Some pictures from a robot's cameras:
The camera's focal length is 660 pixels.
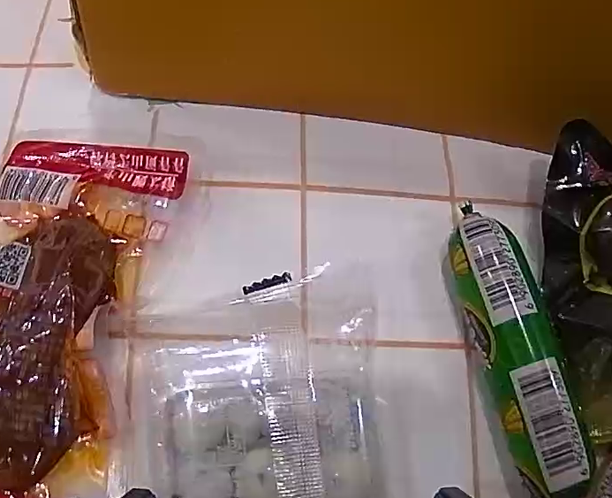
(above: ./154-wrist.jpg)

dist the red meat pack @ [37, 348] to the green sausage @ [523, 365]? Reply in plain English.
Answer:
roughly 12.6 cm
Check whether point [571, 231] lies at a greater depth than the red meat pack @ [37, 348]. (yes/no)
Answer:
Yes.
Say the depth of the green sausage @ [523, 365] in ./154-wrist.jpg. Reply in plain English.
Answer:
About 16.5 cm from the camera.
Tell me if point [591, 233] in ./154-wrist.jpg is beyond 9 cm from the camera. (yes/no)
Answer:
Yes.
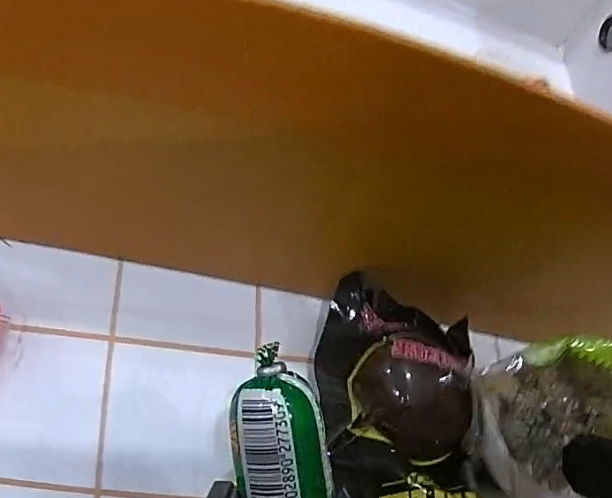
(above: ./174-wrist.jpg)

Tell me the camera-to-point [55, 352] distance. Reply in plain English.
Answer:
About 19.3 cm.
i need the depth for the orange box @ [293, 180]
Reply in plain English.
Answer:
The depth is 17.7 cm.
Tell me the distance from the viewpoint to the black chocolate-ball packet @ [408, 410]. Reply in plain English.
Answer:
The black chocolate-ball packet @ [408, 410] sits about 18.0 cm away.
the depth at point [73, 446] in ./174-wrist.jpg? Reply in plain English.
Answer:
Close to 18.1 cm.
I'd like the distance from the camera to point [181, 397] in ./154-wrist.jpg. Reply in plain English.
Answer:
The camera is 17.1 cm from point [181, 397] in ./154-wrist.jpg.
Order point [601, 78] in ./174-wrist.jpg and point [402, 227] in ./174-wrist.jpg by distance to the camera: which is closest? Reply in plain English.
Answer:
Point [402, 227] in ./174-wrist.jpg, I think.
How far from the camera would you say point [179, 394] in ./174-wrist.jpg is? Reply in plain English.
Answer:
I'd say 19.9 cm.
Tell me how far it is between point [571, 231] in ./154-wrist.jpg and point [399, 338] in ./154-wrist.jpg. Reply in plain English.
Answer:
They're about 6.1 cm apart.
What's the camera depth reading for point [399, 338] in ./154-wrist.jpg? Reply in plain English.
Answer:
Approximately 18.6 cm.
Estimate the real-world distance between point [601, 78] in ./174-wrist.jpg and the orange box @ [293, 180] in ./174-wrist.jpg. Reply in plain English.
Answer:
Best guess: 24.3 cm.
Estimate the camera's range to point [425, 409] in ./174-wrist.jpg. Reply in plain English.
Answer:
Point [425, 409] in ./174-wrist.jpg sits about 18.0 cm away.
